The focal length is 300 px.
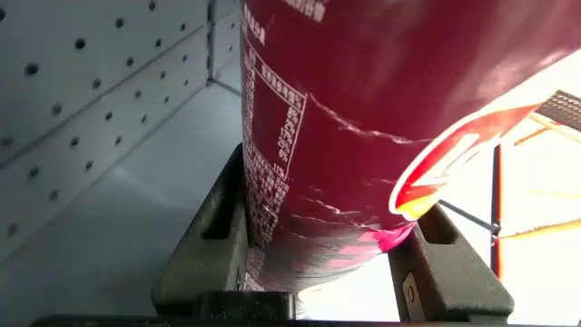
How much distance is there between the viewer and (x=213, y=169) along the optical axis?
0.726ft

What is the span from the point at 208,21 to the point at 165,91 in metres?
0.064

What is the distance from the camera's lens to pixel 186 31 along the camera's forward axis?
209 millimetres

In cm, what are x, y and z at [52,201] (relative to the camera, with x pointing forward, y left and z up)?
(16.8, 13.7, -2.0)

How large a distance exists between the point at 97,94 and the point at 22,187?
0.060m

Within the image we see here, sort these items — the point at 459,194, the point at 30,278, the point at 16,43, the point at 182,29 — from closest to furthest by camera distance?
the point at 16,43 → the point at 30,278 → the point at 182,29 → the point at 459,194

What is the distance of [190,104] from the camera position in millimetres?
247

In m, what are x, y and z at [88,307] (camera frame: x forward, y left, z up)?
(0.156, 0.107, -0.075)

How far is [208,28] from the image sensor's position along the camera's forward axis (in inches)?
9.11

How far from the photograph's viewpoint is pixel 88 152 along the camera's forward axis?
17.6 centimetres

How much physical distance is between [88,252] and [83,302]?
0.027 metres

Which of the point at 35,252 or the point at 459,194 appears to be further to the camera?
the point at 459,194

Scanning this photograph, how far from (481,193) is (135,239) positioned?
0.971 ft

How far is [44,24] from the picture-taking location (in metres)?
0.122

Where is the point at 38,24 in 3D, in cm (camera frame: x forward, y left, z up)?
(12.0, 10.3, 5.8)

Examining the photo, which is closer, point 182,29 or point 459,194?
point 182,29

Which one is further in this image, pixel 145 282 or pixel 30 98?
pixel 145 282

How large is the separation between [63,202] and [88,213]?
0.60 inches

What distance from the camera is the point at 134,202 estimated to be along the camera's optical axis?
19.2cm

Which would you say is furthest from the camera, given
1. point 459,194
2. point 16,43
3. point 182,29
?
point 459,194

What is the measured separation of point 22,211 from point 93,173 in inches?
1.64

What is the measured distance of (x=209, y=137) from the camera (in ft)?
0.771

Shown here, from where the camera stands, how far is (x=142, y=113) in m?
0.205
